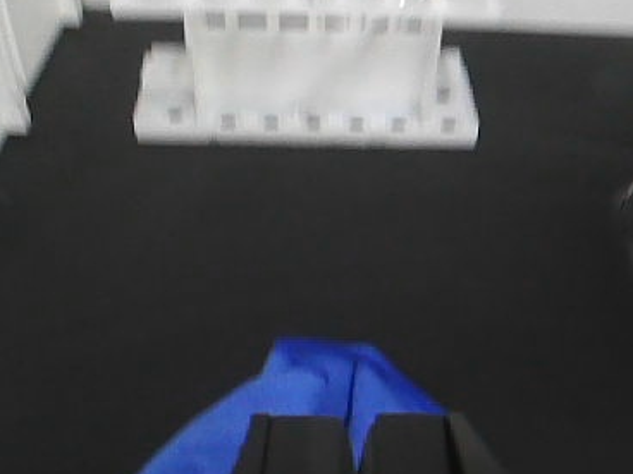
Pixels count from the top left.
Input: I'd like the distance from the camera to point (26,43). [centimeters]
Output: 56.2 cm.
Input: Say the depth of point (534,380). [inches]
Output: 16.3 in.
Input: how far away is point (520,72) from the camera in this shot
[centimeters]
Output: 61.5 cm.
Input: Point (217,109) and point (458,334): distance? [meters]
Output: 0.227 m.
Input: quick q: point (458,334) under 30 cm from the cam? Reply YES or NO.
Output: NO.
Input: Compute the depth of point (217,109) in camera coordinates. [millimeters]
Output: 557 mm.
